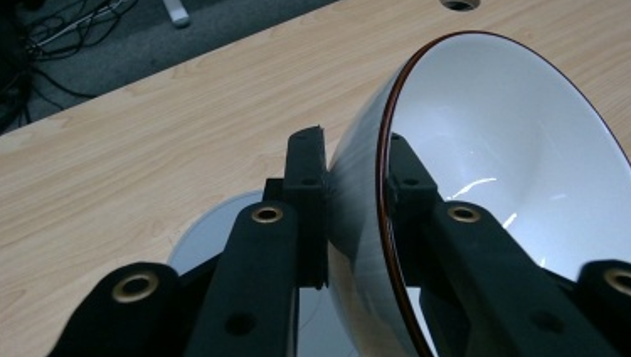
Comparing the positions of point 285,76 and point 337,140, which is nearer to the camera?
point 337,140

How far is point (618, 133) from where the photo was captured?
0.323m

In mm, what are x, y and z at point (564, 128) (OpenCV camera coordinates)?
(119, -24, 170)

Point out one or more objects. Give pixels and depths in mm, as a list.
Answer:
- grey disc [207, 229]: 290 mm

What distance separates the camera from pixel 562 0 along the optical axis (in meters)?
0.434

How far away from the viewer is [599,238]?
161mm

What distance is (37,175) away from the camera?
33.2 cm

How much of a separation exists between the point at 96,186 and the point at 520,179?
32.9cm

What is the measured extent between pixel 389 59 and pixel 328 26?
0.091 m

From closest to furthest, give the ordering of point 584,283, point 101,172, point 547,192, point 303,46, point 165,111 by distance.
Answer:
point 584,283 < point 547,192 < point 101,172 < point 165,111 < point 303,46

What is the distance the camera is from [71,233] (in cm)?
29.9

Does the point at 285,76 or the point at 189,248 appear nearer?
the point at 189,248

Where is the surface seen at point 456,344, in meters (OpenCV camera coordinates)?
(0.026, 0.031, 0.068)

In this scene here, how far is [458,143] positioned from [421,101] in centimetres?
3.0

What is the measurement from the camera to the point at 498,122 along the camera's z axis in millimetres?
173

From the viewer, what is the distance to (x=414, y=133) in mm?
168

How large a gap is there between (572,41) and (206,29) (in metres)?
1.367

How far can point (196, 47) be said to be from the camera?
1396mm
